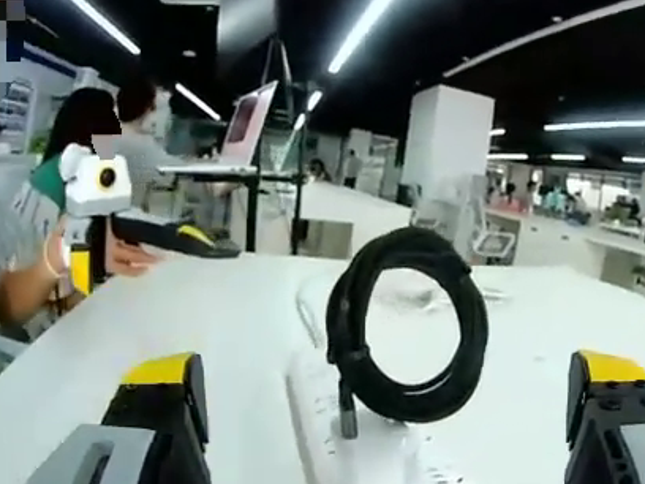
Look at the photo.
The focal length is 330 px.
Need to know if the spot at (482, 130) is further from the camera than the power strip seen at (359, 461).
yes
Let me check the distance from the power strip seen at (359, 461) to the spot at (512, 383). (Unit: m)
Roughly 0.262 m in a straight line.
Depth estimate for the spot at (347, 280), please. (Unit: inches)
Somewhere near 5.6 in.
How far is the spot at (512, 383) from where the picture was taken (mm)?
I'd say 304 mm.
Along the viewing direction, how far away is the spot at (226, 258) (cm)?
Approximately 69.2 cm.
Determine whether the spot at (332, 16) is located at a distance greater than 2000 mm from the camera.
yes
